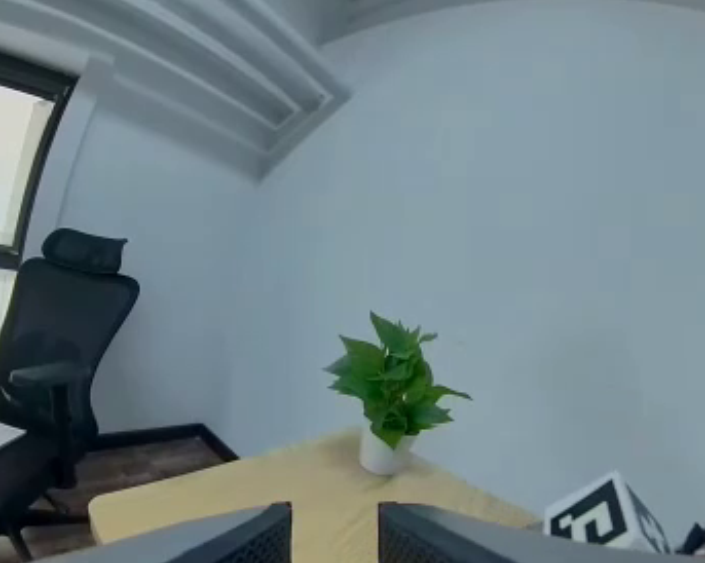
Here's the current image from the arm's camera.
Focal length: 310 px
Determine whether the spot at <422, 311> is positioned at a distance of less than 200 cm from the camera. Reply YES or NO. YES
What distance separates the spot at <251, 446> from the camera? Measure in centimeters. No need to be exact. The spot at <251, 446> sits about 140 cm away.
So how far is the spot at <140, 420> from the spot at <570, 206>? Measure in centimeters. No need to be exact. Estimated: 208 cm.
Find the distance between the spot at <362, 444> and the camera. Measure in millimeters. Estimated at 533 mm.
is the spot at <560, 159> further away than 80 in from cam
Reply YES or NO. NO
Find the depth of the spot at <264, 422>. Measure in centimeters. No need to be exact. It's 138 cm away.
